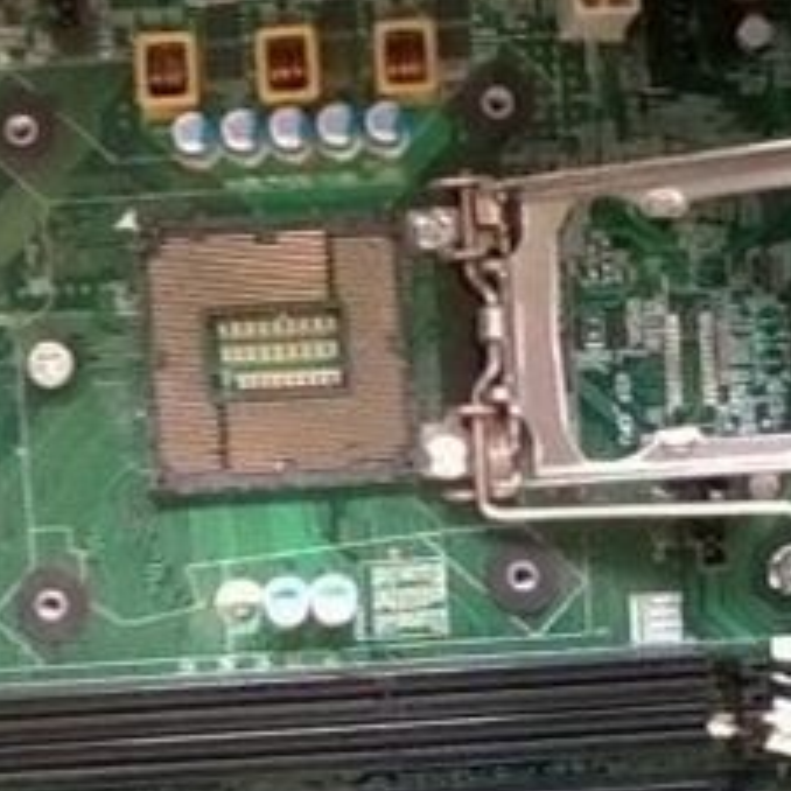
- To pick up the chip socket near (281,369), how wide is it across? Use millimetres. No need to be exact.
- About 40 mm across.
